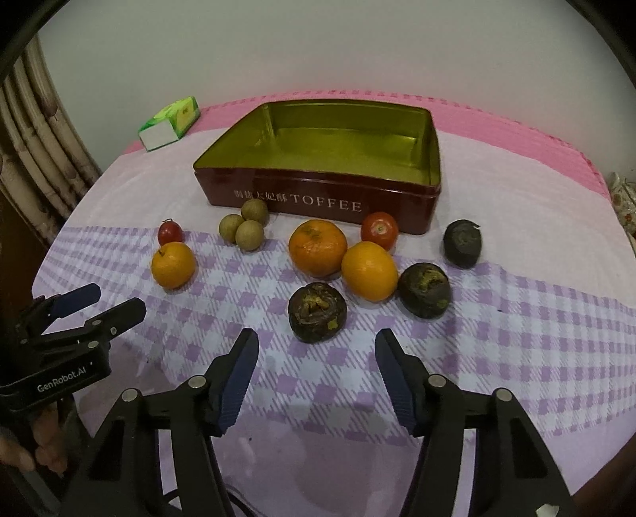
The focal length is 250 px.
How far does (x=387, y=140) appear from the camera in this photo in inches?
11.01

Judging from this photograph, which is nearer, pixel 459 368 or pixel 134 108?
pixel 459 368

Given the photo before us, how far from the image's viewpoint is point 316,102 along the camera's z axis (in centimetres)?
27.6

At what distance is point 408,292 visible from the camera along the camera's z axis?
14.8cm

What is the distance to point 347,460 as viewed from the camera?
0.375 feet

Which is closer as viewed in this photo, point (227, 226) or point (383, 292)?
point (383, 292)

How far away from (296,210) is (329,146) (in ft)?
0.420

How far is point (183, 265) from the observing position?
0.183 meters

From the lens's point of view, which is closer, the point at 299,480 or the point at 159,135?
the point at 299,480

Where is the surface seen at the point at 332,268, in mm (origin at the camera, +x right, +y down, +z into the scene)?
(11, -1, 169)

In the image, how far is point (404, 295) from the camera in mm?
153

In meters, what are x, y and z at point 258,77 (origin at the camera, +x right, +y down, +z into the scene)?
(-0.129, -0.430, 0.410)

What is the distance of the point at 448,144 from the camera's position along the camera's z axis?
271 mm

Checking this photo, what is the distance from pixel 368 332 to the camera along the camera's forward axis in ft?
0.516

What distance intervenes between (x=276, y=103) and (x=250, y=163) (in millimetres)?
106

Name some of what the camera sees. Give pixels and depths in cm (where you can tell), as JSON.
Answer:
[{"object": "curtain", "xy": [36, 159]}, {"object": "small tomato", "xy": [171, 233], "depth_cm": 20.9}, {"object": "open red toffee tin", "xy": [318, 199], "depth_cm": 19.7}]

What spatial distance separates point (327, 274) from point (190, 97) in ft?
1.816

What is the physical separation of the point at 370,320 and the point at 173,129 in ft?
1.648
